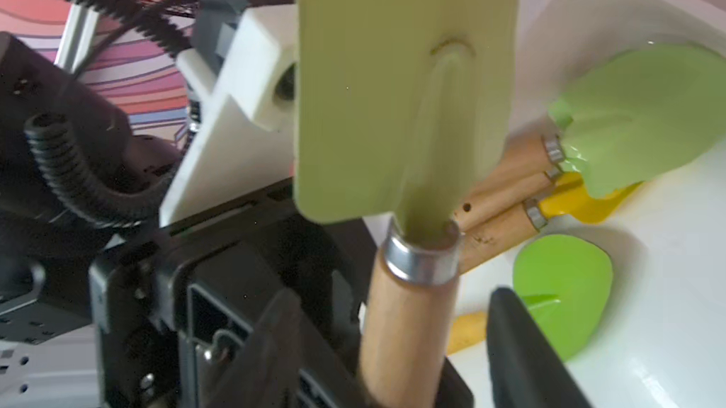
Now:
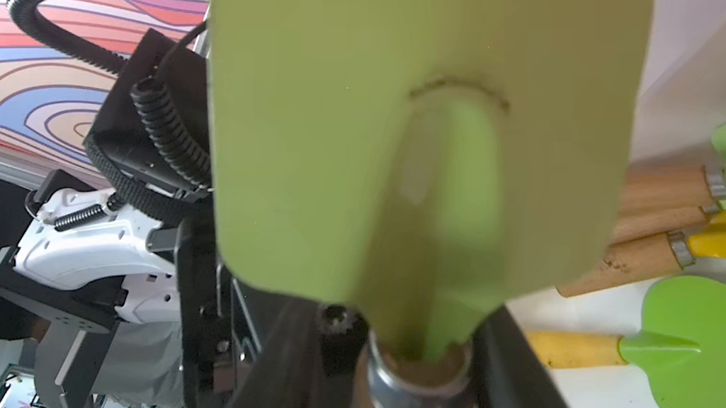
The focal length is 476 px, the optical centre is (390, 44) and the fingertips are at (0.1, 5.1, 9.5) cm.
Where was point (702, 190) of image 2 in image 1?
[543, 157]
